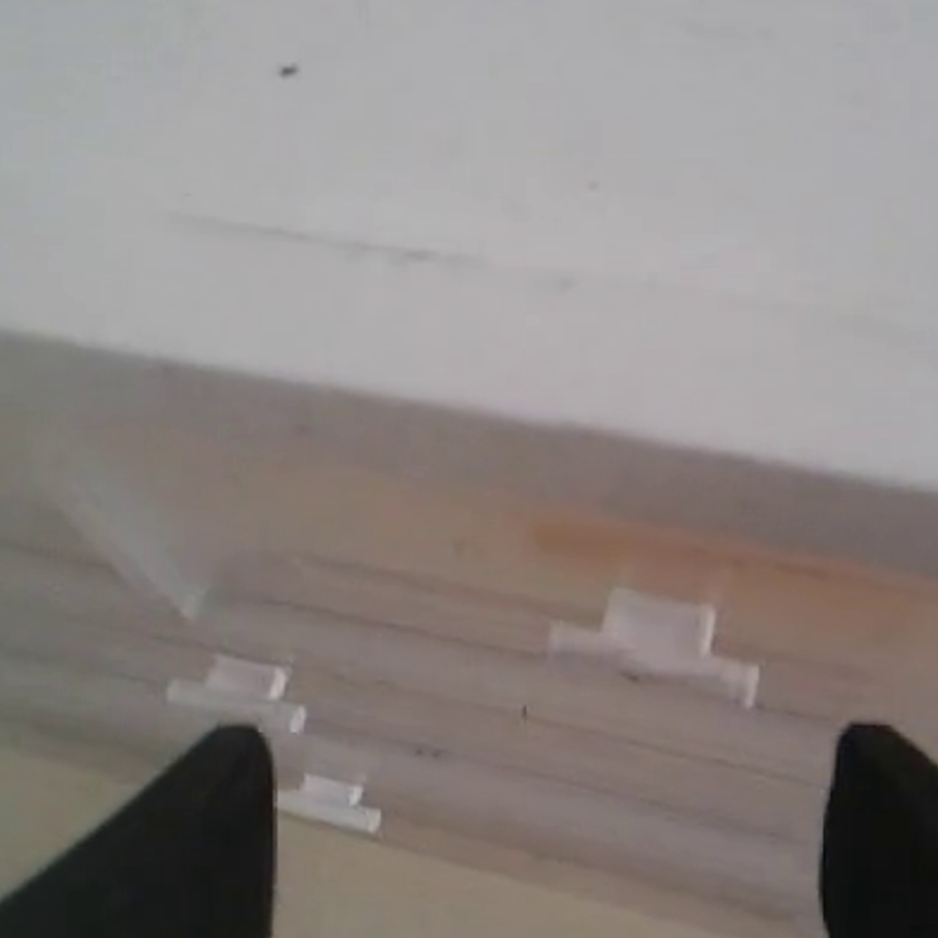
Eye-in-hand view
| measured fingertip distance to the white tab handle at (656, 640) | 4.3 centimetres |
